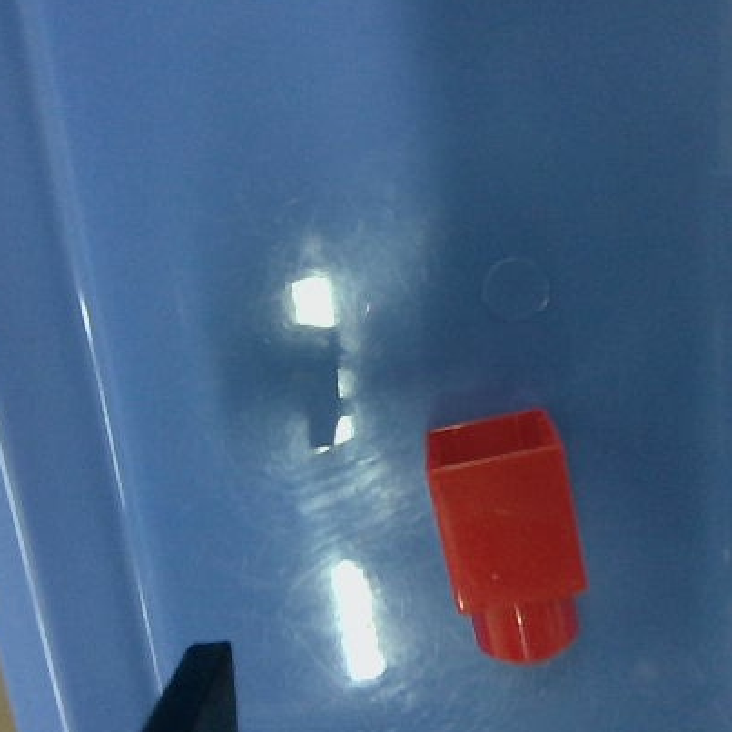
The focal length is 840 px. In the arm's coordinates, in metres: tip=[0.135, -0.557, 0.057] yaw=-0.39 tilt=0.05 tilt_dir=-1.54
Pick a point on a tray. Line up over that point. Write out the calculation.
Tray: at (197, 189)
Going straight down, the gripper lands at: (474, 588)
Error right in the image ≈ -0.062 m
Error up in the image ≈ 0.091 m
Image right, in the arm's axes = (cos(yaw), sin(yaw)) = (cos(-0.39), sin(-0.39)) = (0.925, -0.380)
Image up, in the arm's axes = (-sin(yaw), cos(yaw)) = (0.380, 0.925)
Move = error right * image right + error up * image up = -0.062 * (0.925, -0.380) + 0.091 * (0.380, 0.925) = (-0.023, 0.108) m
Goal = tip + move = (0.135, -0.557) + (-0.023, 0.108) = (0.112, -0.449) m
Distance to move = sqrt((-0.023)^2 + 0.108^2) = 0.110 m
Lined up before moving (within 0.02 m)? 0.110 >= 0.02, so no
